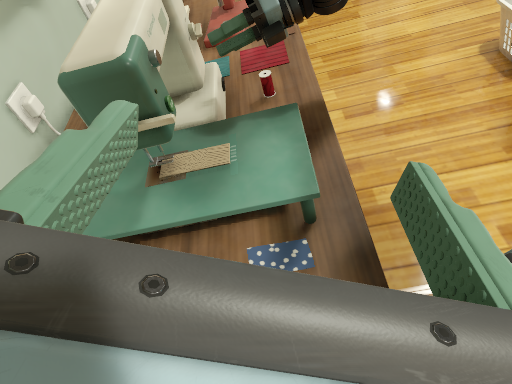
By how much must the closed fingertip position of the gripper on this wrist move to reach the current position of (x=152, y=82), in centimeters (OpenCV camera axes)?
(-14.2, -12.7, 32.2)

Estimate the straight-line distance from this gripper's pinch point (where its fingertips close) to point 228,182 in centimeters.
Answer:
40.2

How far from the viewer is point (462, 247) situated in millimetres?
109

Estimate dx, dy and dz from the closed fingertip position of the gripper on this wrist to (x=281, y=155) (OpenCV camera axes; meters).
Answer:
(0.033, -0.041, 0.412)

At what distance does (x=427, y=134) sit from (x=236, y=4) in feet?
3.441

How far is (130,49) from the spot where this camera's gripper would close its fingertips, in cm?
36.7

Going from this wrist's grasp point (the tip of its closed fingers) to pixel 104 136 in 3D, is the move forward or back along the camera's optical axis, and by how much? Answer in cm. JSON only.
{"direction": "back", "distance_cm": 3.5}

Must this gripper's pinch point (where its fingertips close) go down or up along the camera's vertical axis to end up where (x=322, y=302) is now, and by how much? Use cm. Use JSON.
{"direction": "down", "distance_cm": 3.5}

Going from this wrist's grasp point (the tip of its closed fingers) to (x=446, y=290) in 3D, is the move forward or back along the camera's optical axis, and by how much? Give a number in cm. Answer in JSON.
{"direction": "back", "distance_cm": 4.0}

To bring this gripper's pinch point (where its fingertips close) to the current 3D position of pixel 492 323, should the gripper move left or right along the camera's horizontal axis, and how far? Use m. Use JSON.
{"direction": "right", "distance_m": 0.037}

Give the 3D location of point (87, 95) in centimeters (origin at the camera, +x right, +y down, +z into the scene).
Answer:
(-20.8, -11.9, 44.8)

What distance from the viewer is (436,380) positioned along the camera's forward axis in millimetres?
56

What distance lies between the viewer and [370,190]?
1.529m

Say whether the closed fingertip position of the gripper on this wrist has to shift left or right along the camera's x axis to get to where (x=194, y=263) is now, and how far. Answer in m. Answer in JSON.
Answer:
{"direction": "left", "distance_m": 0.018}

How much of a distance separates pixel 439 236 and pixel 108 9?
57.9 centimetres

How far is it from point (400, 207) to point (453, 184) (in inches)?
58.87

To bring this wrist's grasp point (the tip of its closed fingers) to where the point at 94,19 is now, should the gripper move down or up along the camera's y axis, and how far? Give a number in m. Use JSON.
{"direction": "up", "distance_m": 0.233}

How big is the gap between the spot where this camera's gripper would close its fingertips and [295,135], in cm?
44.5

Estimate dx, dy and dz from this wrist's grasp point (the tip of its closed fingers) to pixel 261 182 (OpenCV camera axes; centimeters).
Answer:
(0.1, 0.2, 38.4)

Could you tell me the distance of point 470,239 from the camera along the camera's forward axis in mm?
112
